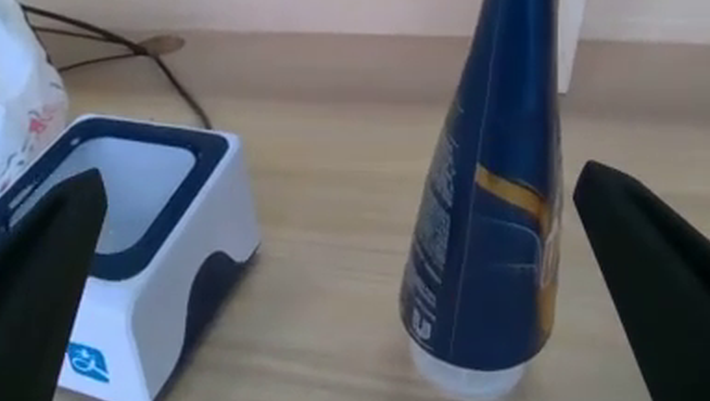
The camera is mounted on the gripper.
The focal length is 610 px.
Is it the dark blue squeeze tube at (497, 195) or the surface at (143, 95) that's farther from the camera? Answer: The surface at (143, 95)
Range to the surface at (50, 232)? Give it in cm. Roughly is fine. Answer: 9 cm
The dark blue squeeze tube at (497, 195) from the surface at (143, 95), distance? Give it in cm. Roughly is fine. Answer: 38 cm
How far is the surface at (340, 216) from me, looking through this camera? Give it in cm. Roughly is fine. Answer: 34 cm
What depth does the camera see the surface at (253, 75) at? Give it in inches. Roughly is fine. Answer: 19 in
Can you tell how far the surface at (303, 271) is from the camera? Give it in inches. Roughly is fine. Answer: 12 in
